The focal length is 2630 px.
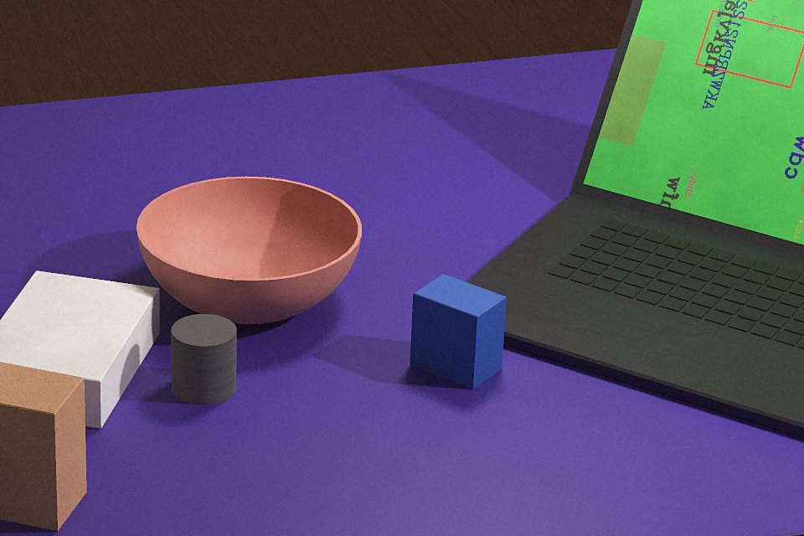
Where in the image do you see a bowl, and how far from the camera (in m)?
[249, 246], 2.064 m

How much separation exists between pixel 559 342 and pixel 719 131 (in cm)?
28.3

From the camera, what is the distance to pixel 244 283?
6.289 feet

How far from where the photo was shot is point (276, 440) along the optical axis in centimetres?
184.2

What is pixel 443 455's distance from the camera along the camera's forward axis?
1.83 metres

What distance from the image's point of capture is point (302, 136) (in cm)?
227.8

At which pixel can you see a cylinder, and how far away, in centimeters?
(203, 358), 186.3 centimeters

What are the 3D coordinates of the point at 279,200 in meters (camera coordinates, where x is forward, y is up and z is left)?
(2.065, 0.053, 0.096)

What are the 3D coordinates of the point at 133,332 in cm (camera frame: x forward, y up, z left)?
(189.5, -4.7, 19.3)

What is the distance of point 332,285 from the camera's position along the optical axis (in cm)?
196.1

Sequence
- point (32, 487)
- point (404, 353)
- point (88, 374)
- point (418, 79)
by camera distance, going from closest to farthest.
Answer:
point (32, 487), point (88, 374), point (404, 353), point (418, 79)

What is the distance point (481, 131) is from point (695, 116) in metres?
0.23

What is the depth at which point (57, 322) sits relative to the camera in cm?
189.7

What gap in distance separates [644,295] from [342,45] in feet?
8.29

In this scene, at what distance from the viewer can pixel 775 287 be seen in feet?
6.70

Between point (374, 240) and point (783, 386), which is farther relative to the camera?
point (374, 240)

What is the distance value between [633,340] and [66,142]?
566 mm

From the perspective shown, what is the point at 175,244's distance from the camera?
2.04 m

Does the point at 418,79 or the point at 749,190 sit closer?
the point at 749,190
